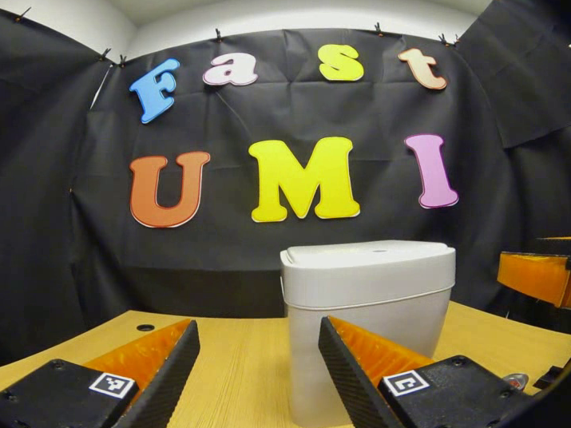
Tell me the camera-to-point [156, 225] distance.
roughly 76.1 cm
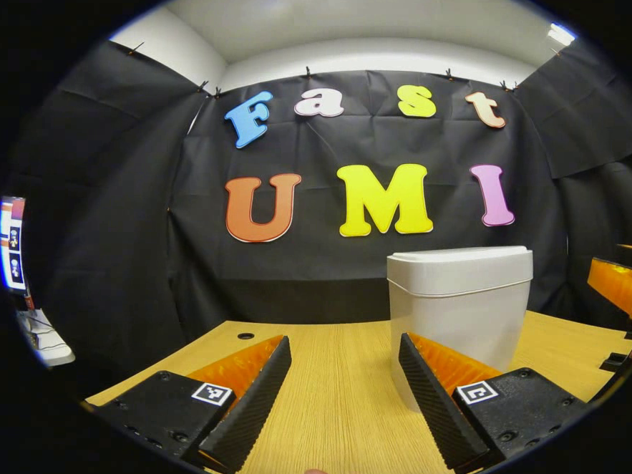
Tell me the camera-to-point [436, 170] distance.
roughly 75.0 cm
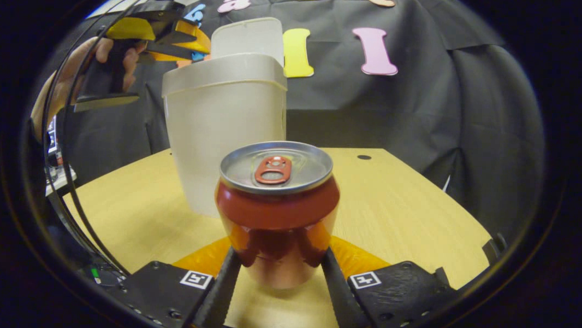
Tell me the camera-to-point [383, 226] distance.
roughly 25.0 cm
